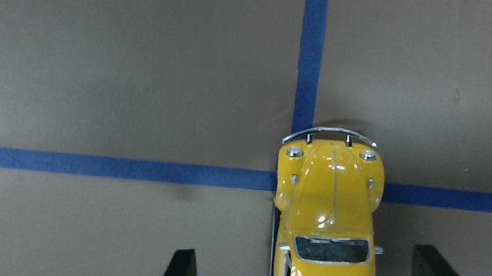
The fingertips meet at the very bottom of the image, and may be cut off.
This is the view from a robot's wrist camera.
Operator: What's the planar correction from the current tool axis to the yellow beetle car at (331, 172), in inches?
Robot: right: 0.5 inches, up: 1.4 inches
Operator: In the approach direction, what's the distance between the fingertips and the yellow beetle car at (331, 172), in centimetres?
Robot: 1.0 centimetres
